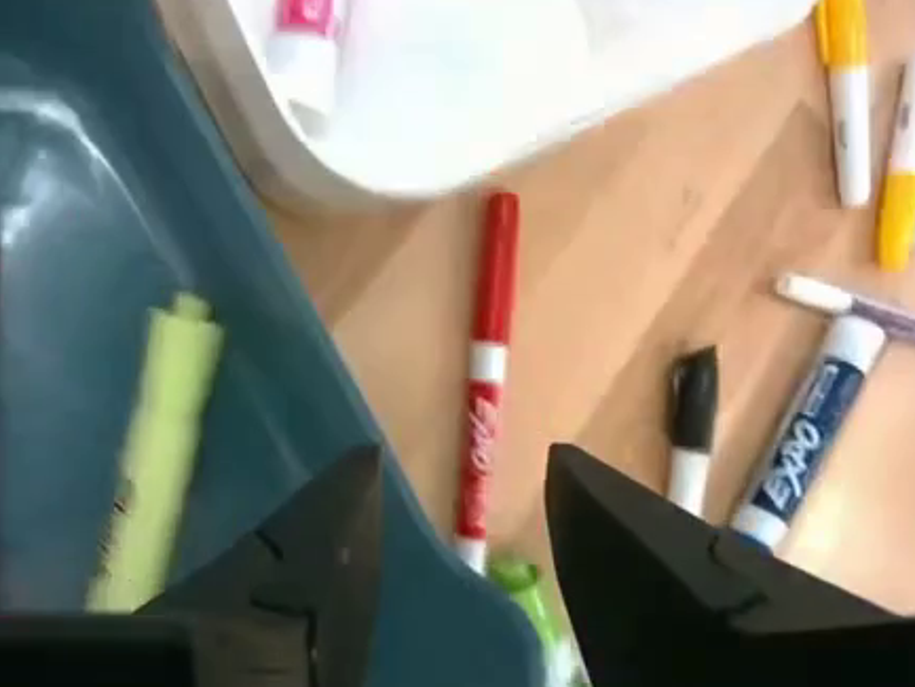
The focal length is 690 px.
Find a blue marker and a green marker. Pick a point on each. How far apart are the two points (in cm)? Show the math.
Blue marker: at (827, 396), depth ~ 24.6 cm
Green marker: at (182, 332), depth ~ 16.5 cm
Gap across the image ~ 20.8 cm
Depth gap = 24.6 - 16.5 = 8.1 cm
Distance = sqrt(gap across the image**2 + depth gap**2) = sqrt(20.8**2 + 8.1**2) = 22.3 cm
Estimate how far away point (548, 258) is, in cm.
22.1
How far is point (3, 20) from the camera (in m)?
0.16
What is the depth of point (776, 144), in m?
0.25
